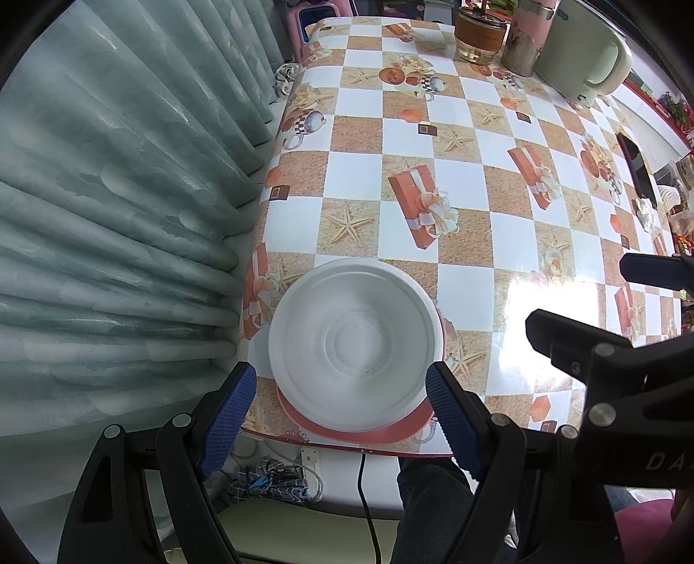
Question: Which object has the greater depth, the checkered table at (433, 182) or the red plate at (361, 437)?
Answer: The checkered table

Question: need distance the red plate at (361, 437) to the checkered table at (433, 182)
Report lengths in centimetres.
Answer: 24.4 cm

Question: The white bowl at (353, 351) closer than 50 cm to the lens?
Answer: Yes

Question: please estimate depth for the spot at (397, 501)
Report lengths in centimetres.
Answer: 57.4 cm

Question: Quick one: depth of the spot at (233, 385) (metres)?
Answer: 0.086 m

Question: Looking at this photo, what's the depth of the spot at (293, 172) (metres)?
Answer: 0.248 m

